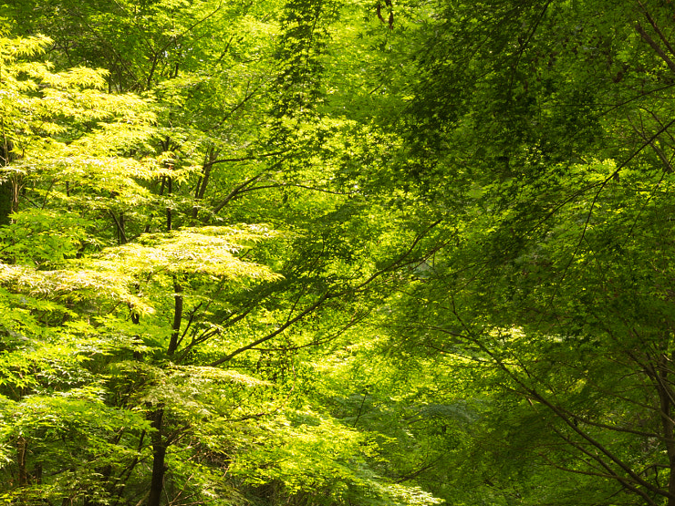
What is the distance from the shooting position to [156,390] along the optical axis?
13.3 metres

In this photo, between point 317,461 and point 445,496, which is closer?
point 317,461

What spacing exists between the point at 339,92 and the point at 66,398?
592cm

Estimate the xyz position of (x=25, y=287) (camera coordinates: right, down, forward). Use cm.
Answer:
(-314, 34, 1287)

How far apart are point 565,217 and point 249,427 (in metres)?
5.50

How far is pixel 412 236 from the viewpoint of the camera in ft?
49.1

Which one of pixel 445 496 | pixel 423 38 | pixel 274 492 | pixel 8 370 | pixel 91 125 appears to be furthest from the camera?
pixel 445 496

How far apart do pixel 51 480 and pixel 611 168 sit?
6.42 metres

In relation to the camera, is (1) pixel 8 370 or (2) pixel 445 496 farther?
(2) pixel 445 496

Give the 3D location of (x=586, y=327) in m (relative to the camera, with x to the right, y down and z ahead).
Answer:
(2.37, 0.73, 12.58)

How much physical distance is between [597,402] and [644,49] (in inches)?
302

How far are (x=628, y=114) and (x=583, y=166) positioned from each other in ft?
3.32

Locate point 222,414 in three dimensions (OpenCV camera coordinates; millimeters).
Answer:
(-1290, 1804, 14335)

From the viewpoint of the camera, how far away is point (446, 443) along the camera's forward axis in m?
18.6

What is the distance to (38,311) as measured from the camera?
13592mm

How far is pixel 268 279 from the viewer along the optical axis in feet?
48.5

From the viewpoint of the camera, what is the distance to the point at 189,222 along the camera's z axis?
15.9 metres

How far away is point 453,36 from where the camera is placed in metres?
8.82

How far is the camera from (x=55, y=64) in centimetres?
1625

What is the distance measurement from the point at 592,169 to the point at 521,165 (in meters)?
2.19

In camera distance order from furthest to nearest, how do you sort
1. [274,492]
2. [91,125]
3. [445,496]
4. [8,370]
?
[445,496] > [274,492] > [91,125] > [8,370]

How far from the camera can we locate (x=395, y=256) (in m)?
15.0

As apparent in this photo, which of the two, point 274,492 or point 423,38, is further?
point 274,492
